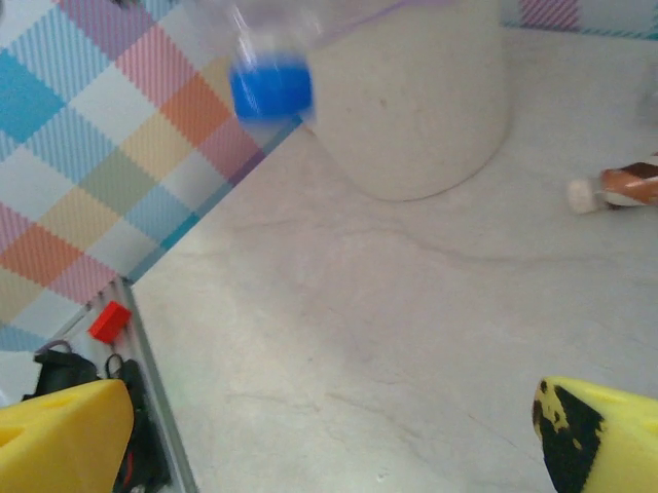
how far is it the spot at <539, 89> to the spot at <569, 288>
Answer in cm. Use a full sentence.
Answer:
The spot at <539, 89> and the spot at <569, 288> sit about 27.8 centimetres from each other.
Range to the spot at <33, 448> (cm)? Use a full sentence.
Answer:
The camera is separated from the spot at <33, 448> by 6.5 centimetres.
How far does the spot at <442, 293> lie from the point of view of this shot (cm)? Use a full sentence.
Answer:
The spot at <442, 293> appears at a camera distance of 40.8 centimetres.
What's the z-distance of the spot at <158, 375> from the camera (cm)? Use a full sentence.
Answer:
The distance between the camera and the spot at <158, 375> comes out to 54.0 centimetres.
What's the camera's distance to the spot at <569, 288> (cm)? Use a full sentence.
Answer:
The camera is separated from the spot at <569, 288> by 35.2 centimetres.
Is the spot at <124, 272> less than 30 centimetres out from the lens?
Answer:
no
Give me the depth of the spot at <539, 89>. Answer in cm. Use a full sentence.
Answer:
The z-distance from the camera to the spot at <539, 89> is 49.7 centimetres.
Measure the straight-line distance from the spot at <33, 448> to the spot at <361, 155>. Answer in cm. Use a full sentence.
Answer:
The actual distance between the spot at <33, 448> and the spot at <361, 155> is close to 39.5 centimetres.
